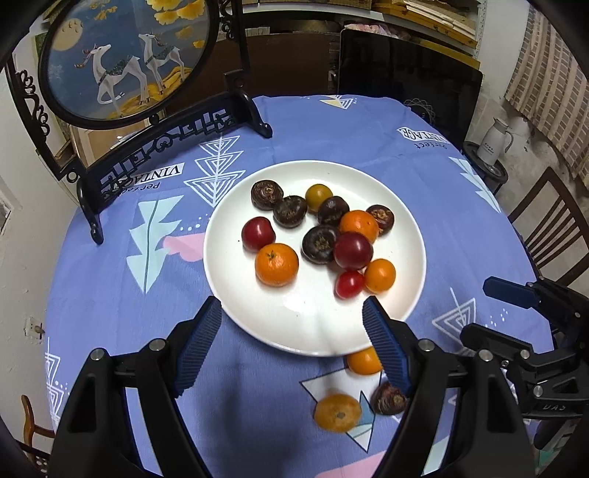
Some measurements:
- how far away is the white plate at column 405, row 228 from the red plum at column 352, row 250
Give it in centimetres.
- Around 10.8cm, point to point.
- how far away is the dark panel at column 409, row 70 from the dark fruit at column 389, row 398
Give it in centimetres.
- Around 201.3cm, point to point.
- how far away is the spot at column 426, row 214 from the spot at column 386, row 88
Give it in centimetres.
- Around 177.7cm, point to point.
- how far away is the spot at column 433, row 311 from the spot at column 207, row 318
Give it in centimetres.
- Around 25.1cm, point to point.
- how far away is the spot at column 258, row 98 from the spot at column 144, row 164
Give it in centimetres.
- Around 33.3cm, point to point.
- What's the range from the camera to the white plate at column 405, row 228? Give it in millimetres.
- Somewhere near 263mm.
